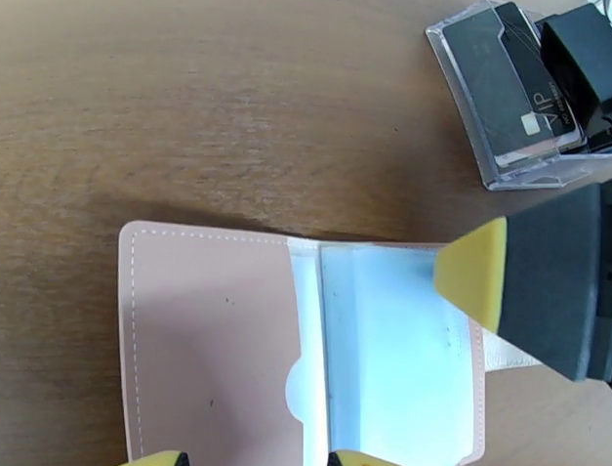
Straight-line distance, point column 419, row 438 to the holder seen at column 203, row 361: 4 inches.
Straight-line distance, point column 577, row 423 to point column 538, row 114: 8 inches.
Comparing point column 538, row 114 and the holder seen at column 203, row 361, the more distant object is point column 538, row 114.
